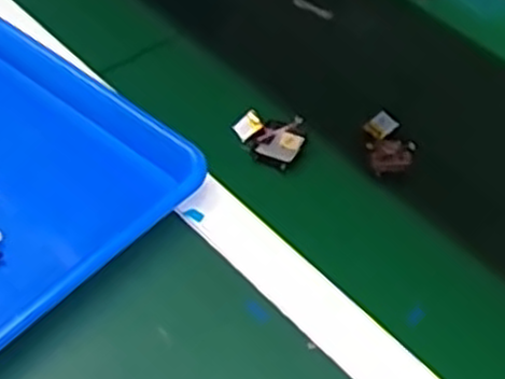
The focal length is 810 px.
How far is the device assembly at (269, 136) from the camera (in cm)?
62.3
